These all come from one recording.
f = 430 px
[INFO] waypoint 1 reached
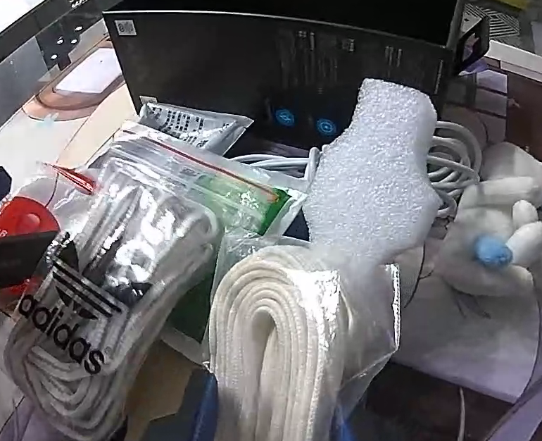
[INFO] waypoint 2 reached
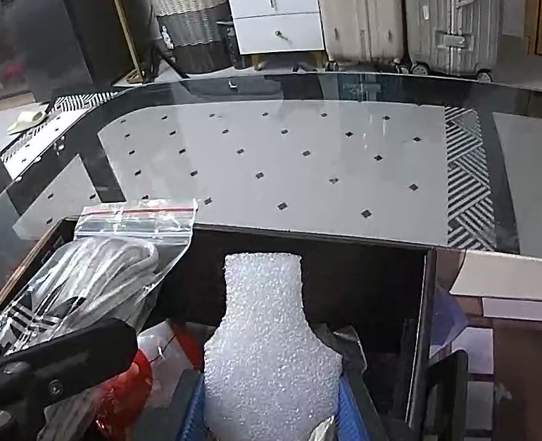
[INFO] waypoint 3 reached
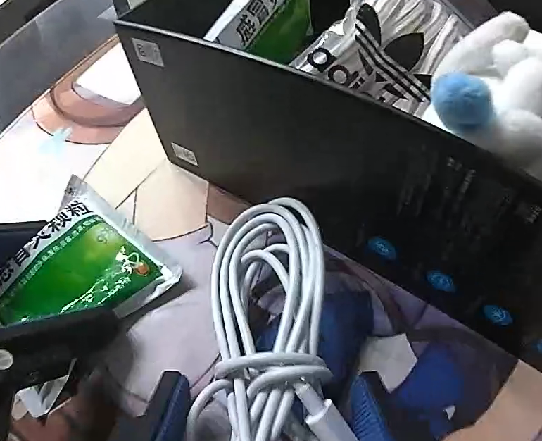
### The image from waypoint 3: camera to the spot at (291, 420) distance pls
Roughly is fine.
10cm

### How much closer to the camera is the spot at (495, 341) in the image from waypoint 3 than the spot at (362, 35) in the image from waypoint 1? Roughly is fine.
3cm

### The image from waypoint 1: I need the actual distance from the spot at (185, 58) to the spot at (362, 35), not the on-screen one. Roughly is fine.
9cm

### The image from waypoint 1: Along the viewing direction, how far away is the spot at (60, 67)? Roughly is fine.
33cm

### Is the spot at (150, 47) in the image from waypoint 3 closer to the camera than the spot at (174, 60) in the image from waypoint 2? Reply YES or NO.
YES

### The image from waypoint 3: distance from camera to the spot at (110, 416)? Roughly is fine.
13cm

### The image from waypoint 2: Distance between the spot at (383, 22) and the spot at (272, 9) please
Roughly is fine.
42cm

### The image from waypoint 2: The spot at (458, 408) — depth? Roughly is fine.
11cm

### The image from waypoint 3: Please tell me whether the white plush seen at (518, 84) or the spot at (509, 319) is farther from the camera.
the spot at (509, 319)

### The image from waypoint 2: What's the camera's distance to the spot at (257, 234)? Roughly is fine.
16cm

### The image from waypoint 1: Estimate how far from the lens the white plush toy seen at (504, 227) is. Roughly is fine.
15cm

